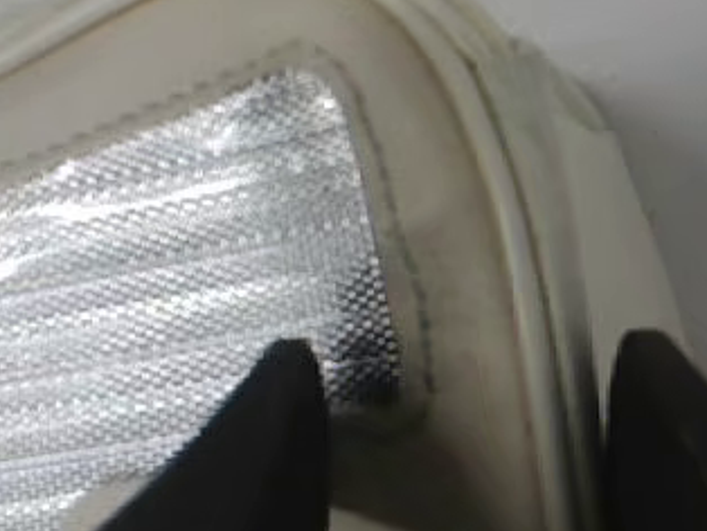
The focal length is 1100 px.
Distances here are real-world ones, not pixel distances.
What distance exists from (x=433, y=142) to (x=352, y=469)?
39 millimetres

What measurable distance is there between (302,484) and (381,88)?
4.8cm

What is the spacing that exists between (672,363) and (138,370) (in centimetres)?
7.0

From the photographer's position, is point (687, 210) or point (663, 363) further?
point (687, 210)

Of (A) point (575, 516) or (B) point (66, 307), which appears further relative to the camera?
(B) point (66, 307)

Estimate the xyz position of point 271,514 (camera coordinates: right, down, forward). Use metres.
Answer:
(-0.006, 0.020, 0.093)

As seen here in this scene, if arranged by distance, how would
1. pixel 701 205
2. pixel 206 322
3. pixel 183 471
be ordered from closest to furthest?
pixel 183 471 → pixel 206 322 → pixel 701 205

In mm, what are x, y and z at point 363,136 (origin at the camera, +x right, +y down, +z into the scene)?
(1, -15, 130)

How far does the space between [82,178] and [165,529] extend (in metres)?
0.073

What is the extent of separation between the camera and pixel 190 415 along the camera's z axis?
0.143 meters

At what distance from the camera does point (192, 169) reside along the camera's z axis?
14.1 centimetres

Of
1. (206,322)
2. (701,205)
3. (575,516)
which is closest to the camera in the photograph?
(575,516)

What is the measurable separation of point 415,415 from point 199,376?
30 mm

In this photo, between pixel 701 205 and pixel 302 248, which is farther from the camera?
pixel 701 205

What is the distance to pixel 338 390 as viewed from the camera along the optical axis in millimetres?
133

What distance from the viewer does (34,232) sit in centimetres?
15.1

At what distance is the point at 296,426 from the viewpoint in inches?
3.98

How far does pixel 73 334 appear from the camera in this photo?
5.87 inches

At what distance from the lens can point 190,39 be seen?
0.140 m

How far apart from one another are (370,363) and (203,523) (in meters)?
0.048

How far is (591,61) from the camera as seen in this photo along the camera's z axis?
0.234 metres

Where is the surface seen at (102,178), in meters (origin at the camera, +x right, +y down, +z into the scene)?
(-0.032, -0.011, 0.146)

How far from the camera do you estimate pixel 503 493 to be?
0.121 m
